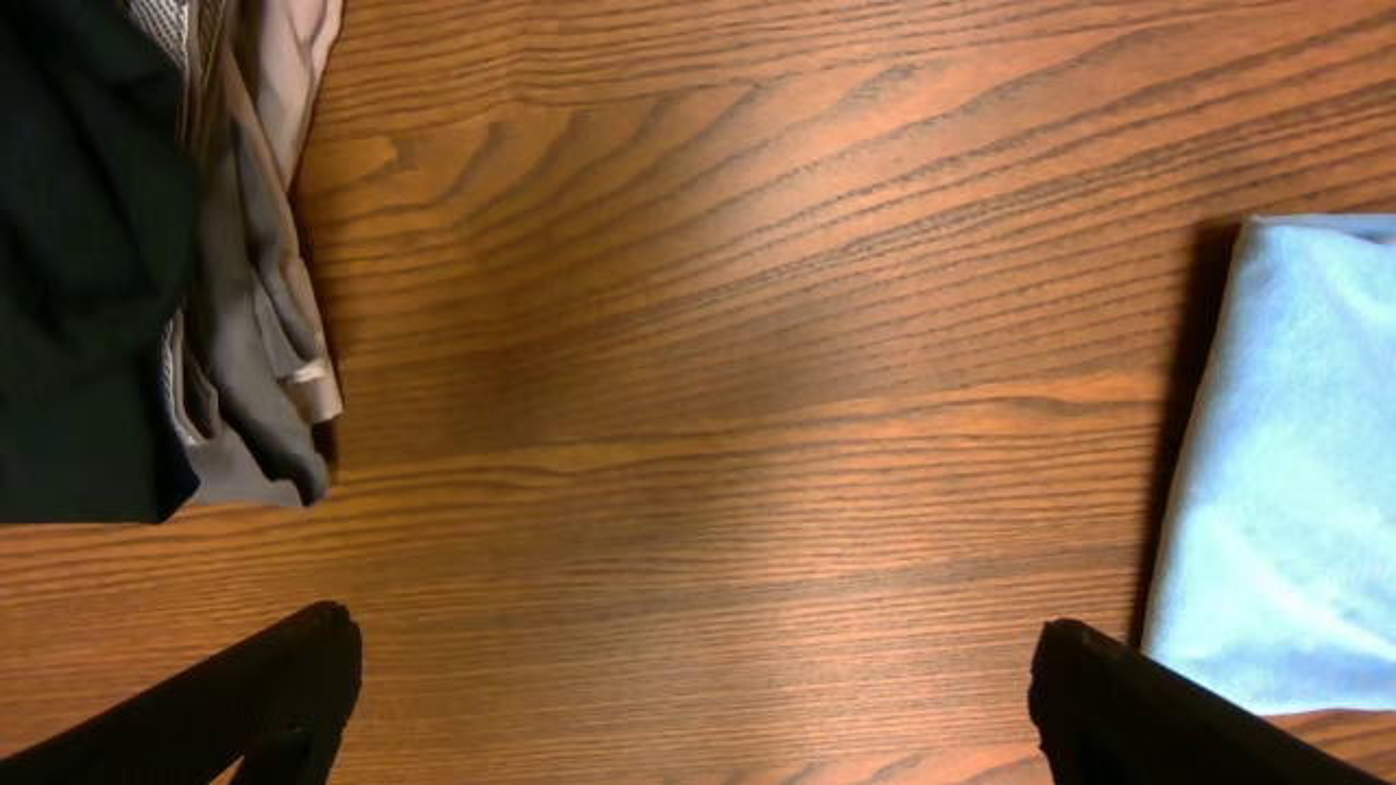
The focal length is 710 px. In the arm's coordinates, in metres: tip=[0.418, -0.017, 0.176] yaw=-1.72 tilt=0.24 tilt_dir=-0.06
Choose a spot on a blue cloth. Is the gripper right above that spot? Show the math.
Blue cloth: pixel (1272, 598)
Where the gripper would land: (708, 379)
Gap right in the image ≈ 0.233 m
Gap up in the image ≈ -0.087 m
Image right, in the arm's axes = (cos(yaw), sin(yaw)) = (cos(-1.72), sin(-1.72)) = (-0.149, -0.989)
Image up, in the arm's axes = (-sin(yaw), cos(yaw)) = (0.989, -0.149)
Move = gap right * image right + gap up * image up = 0.233 * (-0.149, -0.989) + (-0.087) * (0.989, -0.149) = (-0.121, -0.217) m
Target = tip + move = (0.418, -0.017) + (-0.121, -0.217) = (0.297, -0.234) m
Length of the move = sqrt((-0.121)^2 + (-0.217)^2) = 0.248 m
Lined up (within 0.02 m)? 0.248 >= 0.02, so no
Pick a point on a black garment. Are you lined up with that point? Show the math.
Black garment: pixel (99, 188)
Where the gripper would land: (708, 379)
Gap right in the image ≈ -0.131 m
Gap up in the image ≈ 0.062 m
Image right, in the arm's axes = (cos(yaw), sin(yaw)) = (cos(-1.72), sin(-1.72)) = (-0.149, -0.989)
Image up, in the arm's axes = (-sin(yaw), cos(yaw)) = (0.989, -0.149)
Move = gap right * image right + gap up * image up = -0.131 * (-0.149, -0.989) + 0.062 * (0.989, -0.149) = (0.081, 0.120) m
Target = tip + move = (0.418, -0.017) + (0.081, 0.120) = (0.499, 0.103) m
Length of the move = sqrt(0.081^2 + 0.120^2) = 0.145 m
Lined up (within 0.02 m)? 0.145 >= 0.02, so no
